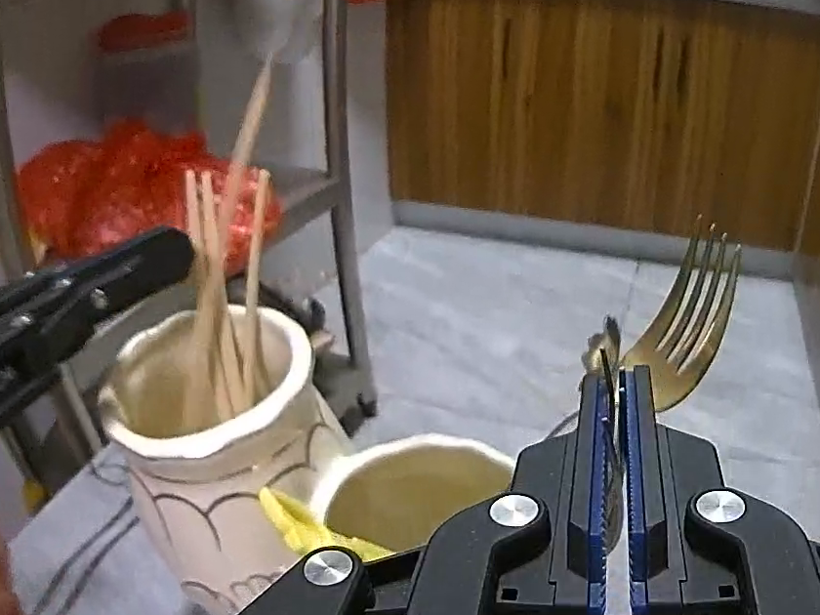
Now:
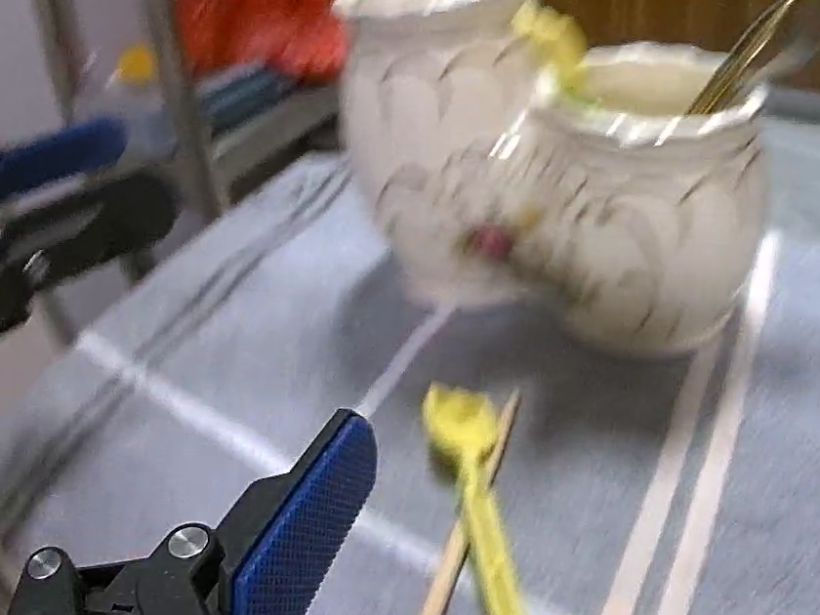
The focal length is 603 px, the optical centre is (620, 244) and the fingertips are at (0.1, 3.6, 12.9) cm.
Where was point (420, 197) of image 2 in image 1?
[214, 601]
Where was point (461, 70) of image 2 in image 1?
[230, 502]
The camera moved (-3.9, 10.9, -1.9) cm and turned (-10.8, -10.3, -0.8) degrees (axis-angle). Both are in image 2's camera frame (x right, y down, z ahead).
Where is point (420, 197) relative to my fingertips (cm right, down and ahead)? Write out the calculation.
Same point in image 1: (214, 601)
Lens distortion: too large to triangulate
Estimated depth: about 21.1 cm
Right of the camera: about -7.3 cm
Down from the camera: about -1.7 cm
From the fingertips = (right, down, depth) - fingertips = (-7.3, -1.7, 21.1) - (0.1, 3.6, 12.9) = (-7.4, -5.3, 8.2) cm
Is that point where the fingertips would close? no
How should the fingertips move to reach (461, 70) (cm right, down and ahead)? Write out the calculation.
Same point in image 1: (230, 502)
Lens distortion: too large to triangulate
Estimated depth: about 19.3 cm
Right of the camera: about -5.4 cm
Down from the camera: about -5.9 cm
From the fingertips = (right, down, depth) - fingertips = (-5.4, -5.9, 19.3) - (0.1, 3.6, 12.9) = (-5.5, -9.5, 6.4) cm
Is that point where the fingertips would close? no
